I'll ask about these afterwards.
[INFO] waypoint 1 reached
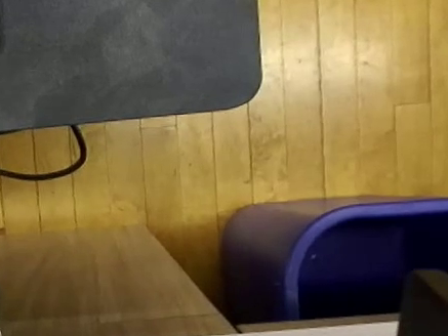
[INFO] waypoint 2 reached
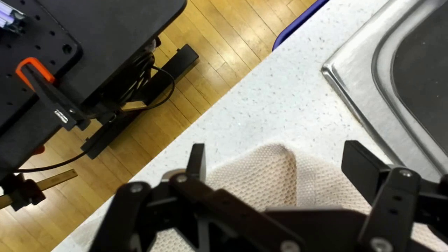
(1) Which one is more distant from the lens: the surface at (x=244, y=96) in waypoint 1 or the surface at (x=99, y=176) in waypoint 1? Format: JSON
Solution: {"answer": "surface at (x=99, y=176) in waypoint 1"}
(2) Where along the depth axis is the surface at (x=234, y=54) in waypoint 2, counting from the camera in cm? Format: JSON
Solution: {"answer_cm": 112}
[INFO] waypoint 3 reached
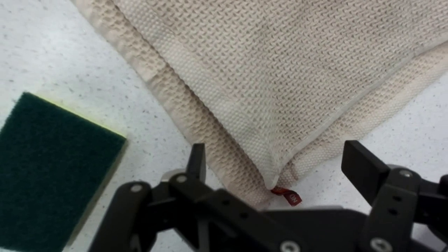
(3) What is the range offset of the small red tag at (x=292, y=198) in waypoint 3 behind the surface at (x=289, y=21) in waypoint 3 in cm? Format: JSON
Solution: {"answer_cm": 4}
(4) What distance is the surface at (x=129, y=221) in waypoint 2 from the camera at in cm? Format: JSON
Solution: {"answer_cm": 9}
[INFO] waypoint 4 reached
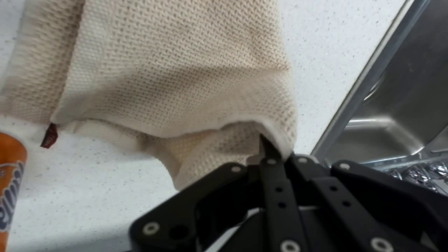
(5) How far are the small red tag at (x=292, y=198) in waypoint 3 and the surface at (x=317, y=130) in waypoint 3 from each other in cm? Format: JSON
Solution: {"answer_cm": 7}
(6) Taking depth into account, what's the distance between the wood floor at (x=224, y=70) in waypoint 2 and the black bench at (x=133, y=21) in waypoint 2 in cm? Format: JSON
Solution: {"answer_cm": 80}
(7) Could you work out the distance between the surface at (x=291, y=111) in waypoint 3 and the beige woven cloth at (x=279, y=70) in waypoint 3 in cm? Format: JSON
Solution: {"answer_cm": 4}
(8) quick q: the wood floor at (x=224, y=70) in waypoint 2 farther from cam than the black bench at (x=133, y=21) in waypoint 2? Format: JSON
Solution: {"answer": true}
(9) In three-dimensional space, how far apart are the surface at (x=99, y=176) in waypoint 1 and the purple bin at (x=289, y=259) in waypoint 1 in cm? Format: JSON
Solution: {"answer_cm": 50}
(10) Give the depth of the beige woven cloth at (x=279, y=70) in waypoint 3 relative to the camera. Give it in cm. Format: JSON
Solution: {"answer_cm": 21}
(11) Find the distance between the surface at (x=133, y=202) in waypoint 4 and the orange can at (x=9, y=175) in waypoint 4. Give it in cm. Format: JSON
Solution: {"answer_cm": 17}
